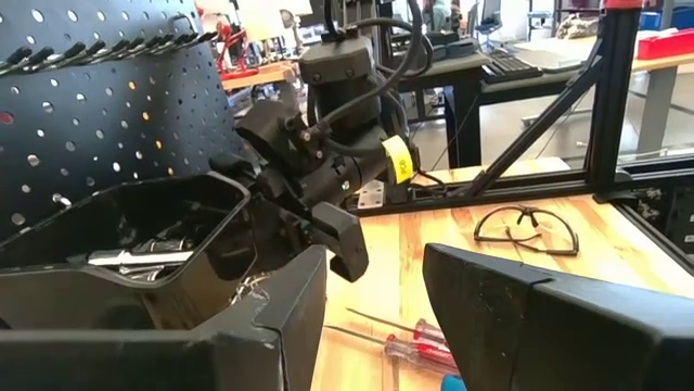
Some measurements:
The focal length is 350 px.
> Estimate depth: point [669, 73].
206 centimeters
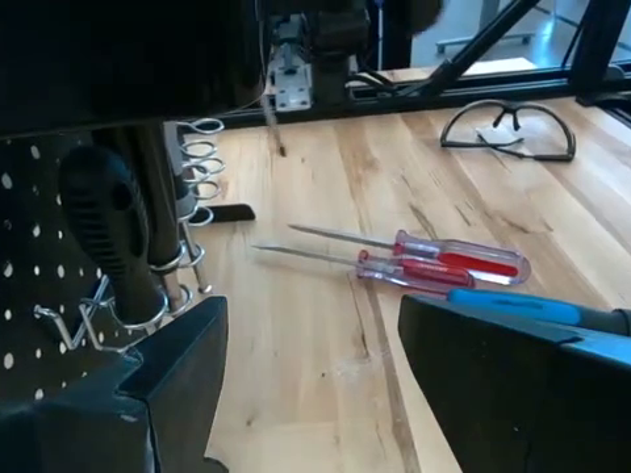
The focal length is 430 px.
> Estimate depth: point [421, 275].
36 centimeters
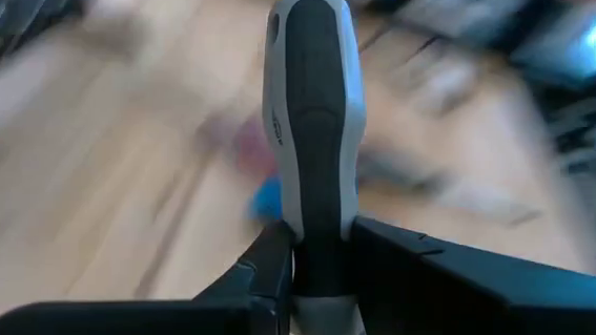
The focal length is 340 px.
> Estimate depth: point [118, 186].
25 centimeters
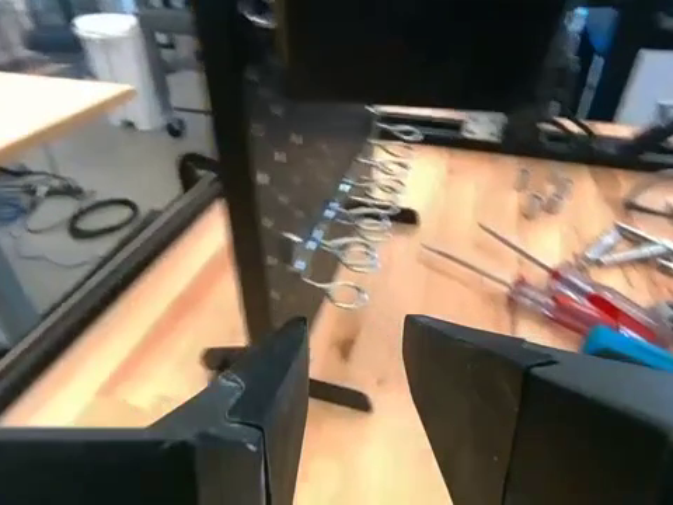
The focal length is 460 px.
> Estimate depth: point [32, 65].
348 centimeters
